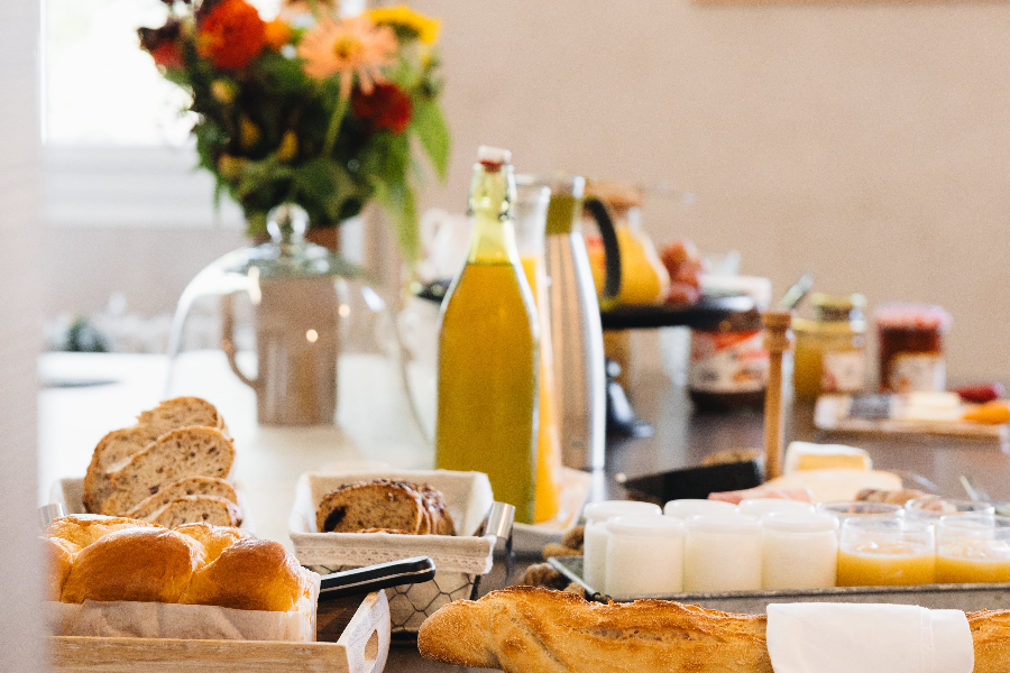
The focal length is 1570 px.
I'm wondering how far the brioche loaf at (171, 564) is from the metal pitcher at (578, 320). Around 27.9 in, point to point.
How much more depth does the pepper grinder at (774, 387) have than the sliced bread at (140, 440)? 10.1 in farther.
I need to know which is nearer the camera, the brioche loaf at (171, 564) or the metal pitcher at (578, 320). Should be the brioche loaf.
How far does point (6, 240) lie from the point of view of this shot? Approximately 22.6 in.
